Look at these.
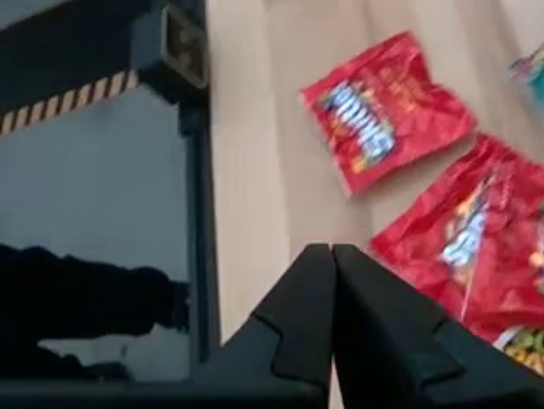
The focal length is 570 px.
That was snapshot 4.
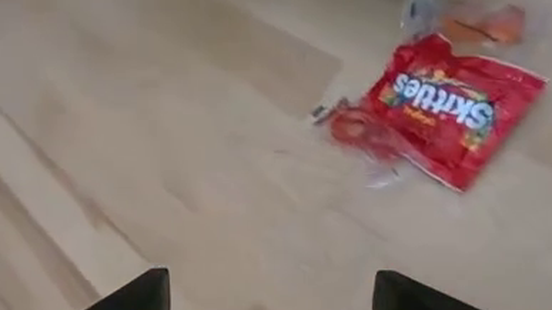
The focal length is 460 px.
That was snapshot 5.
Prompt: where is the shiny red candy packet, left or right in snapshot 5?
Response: Right

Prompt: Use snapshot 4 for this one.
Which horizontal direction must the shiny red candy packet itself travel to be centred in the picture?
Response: Left

